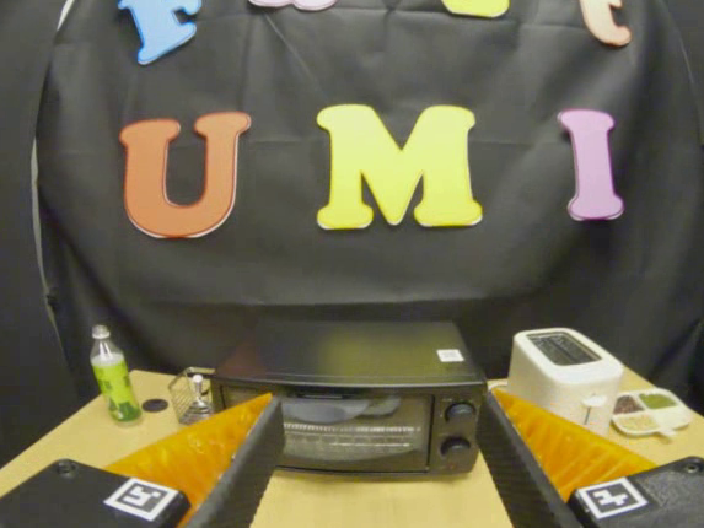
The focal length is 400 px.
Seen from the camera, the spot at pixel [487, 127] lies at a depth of 0.830 meters.
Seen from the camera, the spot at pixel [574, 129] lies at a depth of 0.798 meters.
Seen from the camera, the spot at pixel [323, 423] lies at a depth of 0.406 meters.
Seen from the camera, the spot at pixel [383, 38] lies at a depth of 0.812 meters.
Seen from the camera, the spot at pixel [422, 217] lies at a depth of 0.828 meters.
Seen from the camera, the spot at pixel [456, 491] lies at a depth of 0.432 meters.
